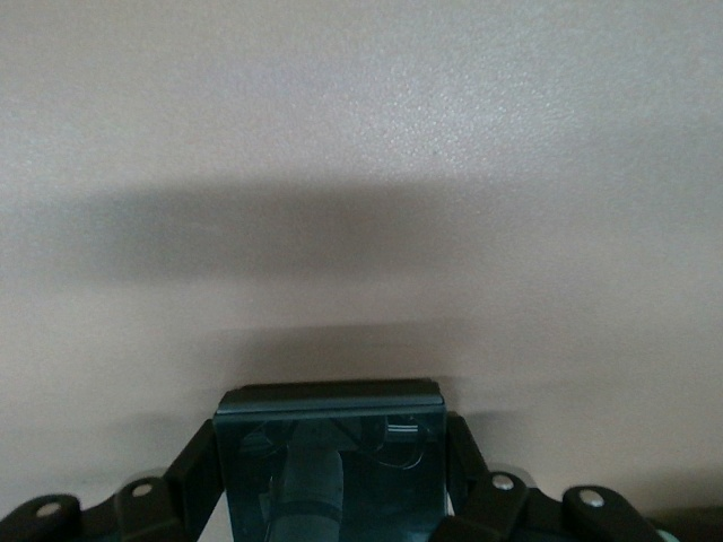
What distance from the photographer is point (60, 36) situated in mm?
122

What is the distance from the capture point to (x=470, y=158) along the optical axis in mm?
128

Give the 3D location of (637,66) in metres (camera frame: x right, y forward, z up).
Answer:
(0.077, 0.122, 0.058)

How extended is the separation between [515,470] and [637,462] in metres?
0.042

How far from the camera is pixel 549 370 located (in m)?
0.144

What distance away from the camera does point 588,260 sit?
0.135m

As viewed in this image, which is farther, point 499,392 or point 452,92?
point 499,392

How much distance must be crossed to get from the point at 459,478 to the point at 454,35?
12.5cm

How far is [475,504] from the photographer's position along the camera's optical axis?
3.97 inches

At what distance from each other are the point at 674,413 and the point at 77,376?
0.201 m

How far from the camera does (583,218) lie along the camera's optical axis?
0.132 meters

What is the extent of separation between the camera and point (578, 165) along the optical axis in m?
0.128

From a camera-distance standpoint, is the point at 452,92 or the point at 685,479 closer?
the point at 452,92

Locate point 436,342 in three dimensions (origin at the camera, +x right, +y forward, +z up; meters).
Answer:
(0.023, 0.142, -0.023)

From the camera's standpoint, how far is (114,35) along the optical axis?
0.122 m

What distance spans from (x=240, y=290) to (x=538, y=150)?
10.0 centimetres

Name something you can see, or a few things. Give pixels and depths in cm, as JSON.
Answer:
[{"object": "phone", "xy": [329, 457], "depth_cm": 13.3}]
